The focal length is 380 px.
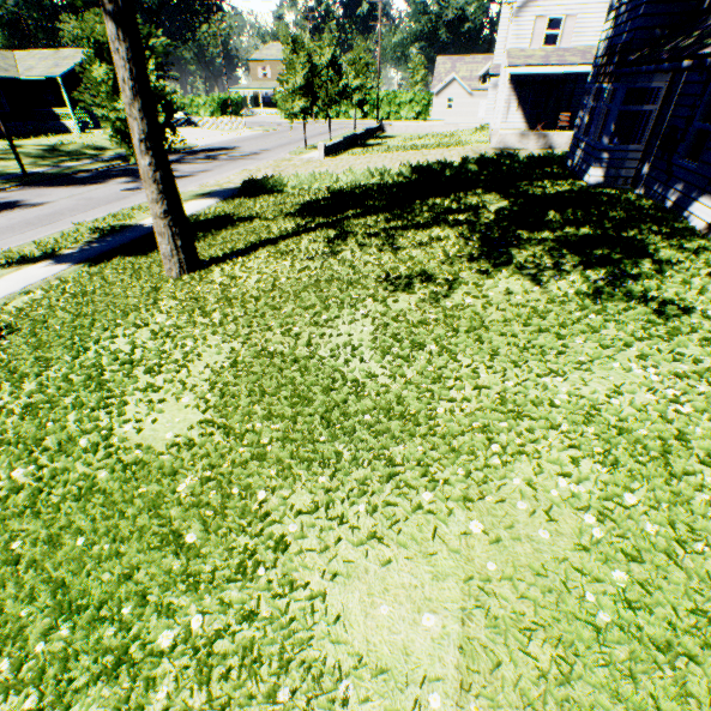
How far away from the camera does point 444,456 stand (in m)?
3.62

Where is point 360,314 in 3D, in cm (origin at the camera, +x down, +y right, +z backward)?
(-67, 7, -621)

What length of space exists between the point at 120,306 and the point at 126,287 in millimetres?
1043

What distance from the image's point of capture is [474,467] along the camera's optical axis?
353cm

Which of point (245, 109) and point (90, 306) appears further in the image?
point (245, 109)

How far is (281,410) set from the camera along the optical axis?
14.3 feet

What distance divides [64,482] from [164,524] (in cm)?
142

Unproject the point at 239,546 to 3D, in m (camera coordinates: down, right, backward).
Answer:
(1.52, -0.93, -3.06)

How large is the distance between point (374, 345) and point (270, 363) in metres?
1.44

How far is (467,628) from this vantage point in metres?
2.51

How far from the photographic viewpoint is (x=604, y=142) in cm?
1131

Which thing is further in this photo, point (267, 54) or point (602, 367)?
point (267, 54)

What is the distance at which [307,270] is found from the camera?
8056 mm

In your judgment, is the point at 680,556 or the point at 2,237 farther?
the point at 2,237

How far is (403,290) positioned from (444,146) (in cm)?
2335

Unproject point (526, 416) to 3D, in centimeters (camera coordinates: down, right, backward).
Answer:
(63, 177, -401)

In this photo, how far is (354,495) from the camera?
3.38 metres

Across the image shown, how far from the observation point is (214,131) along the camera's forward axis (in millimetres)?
41782

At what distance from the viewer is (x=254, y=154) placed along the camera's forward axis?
92.7 ft

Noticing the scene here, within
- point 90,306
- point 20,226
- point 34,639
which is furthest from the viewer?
point 20,226

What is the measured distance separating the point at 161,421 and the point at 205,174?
21.3m

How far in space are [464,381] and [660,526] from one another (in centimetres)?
214

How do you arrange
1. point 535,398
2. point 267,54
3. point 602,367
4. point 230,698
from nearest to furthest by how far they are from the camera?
1. point 230,698
2. point 535,398
3. point 602,367
4. point 267,54
